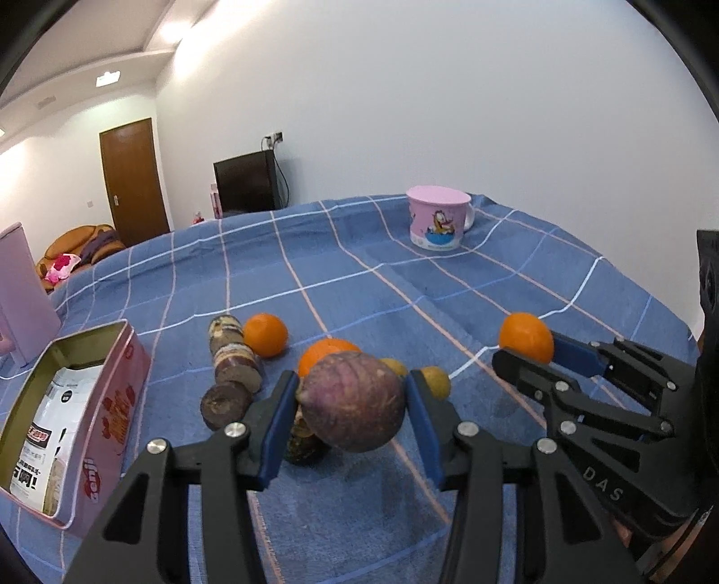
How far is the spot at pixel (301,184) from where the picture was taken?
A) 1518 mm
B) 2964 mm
A
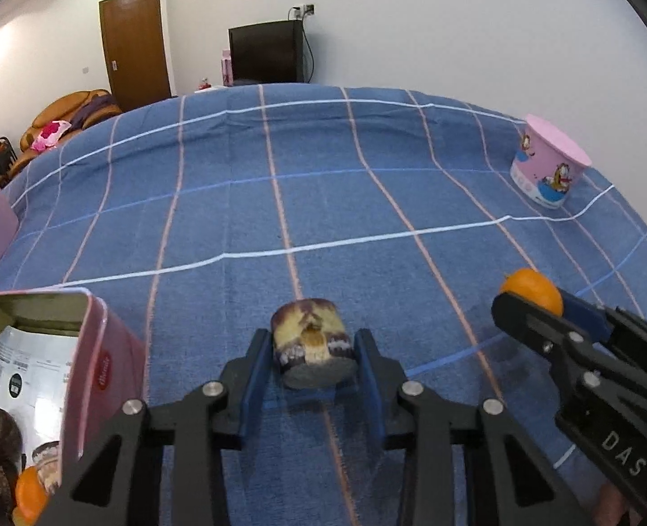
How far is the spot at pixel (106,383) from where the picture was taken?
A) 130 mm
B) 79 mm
B
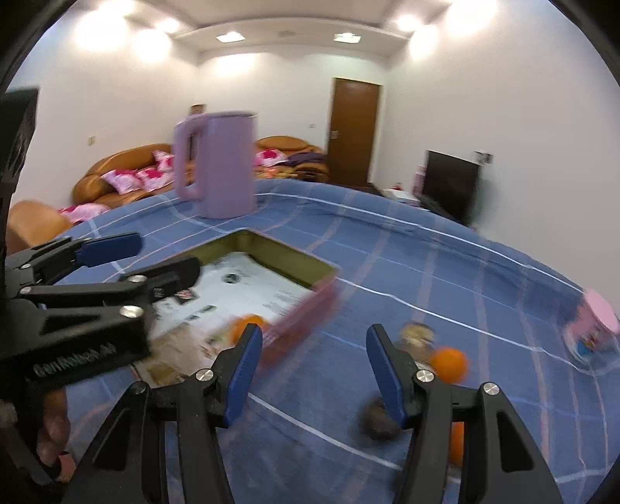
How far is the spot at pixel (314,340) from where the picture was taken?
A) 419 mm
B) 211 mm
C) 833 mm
B
